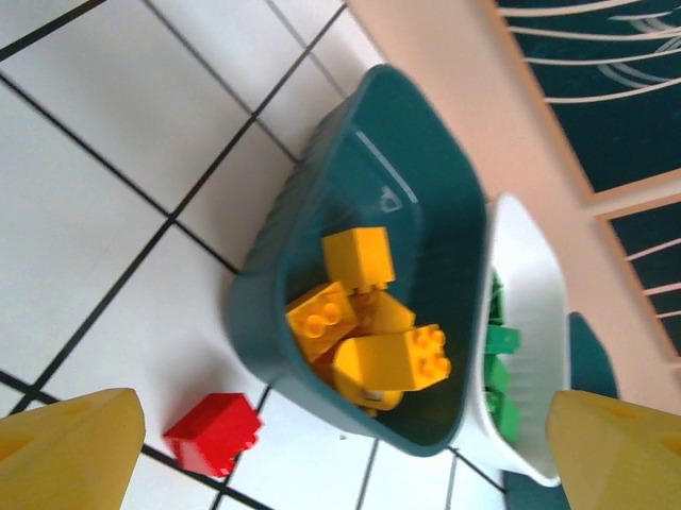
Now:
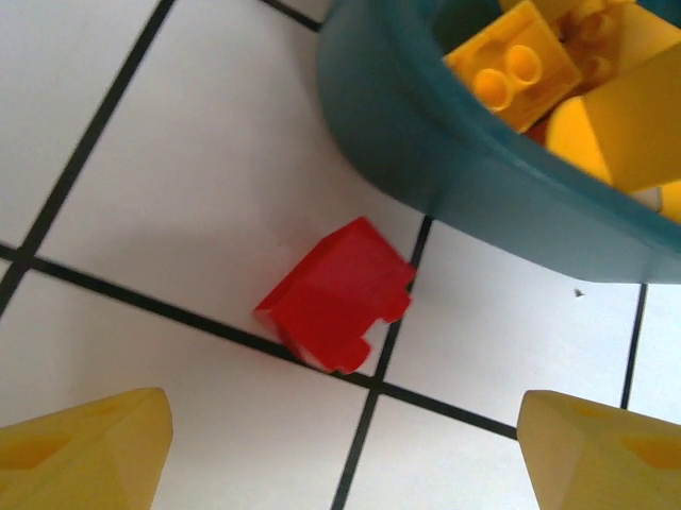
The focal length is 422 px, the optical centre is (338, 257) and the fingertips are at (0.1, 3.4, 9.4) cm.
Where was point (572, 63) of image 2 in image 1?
[355, 314]
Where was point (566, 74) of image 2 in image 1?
[351, 321]
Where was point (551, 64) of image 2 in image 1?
[344, 314]
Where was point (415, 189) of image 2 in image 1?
[263, 373]
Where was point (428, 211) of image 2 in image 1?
[269, 384]
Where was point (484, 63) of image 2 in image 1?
[313, 310]
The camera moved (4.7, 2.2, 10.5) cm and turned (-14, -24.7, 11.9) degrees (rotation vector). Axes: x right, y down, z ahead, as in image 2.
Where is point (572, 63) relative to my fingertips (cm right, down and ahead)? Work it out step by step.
Same point in image 1: (355, 314)
Lens distortion: small
Corrected for the turn = (355, 314) rotated by (14, 24.7, -11.9) degrees = (554, 184)
Disparity in y = 184 − 63 = 121 px
Pixels from centre = 184 − 257 = -73 px
Depth = (focal length × move down − pixels from centre × move ahead) ÷ disparity = (422 × 2.2 − (-73) × 10.5) ÷ 121 = (928.4 − (-766.5)) ÷ 121 = 1694.9 ÷ 121 = 14.0 cm
Right of the camera ≈ 7.9 cm
Down from the camera ≈ -6.5 cm
From the fingertips = (right, down, depth) − fingertips = (7.9, -6.5, 14.0) − (0.1, 3.4, 9.4) = (7.8, -9.9, 4.6) cm
Between the fingers? no
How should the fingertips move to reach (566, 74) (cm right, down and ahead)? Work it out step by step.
Same point in image 1: (351, 321)
Lens distortion: small
Corrected for the turn = (351, 321) rotated by (14, 24.7, -11.9) degrees = (551, 192)
Disparity in y = 192 − 74 = 118 px
Pixels from centre = 192 − 257 = -65 px
Depth = (focal length × move down − pixels from centre × move ahead) ÷ disparity = (422 × 2.2 − (-65) × 10.5) ÷ 118 = (928.4 − (-682.5)) ÷ 118 = 1610.9 ÷ 118 = 13.7 cm
Right of the camera = (x − centre x) × depth ÷ focal length = (566 − 338) × 13.7 ÷ 422 = 7.4 cm
Down from the camera = (y − centre y) × depth ÷ focal length = (74 − 257) × 13.7 ÷ 422 = -5.9 cm
From the fingertips = (right, down, depth) − fingertips = (7.4, -5.9, 13.7) − (0.1, 3.4, 9.4) = (7.3, -9.3, 4.3) cm
Between the fingers? no
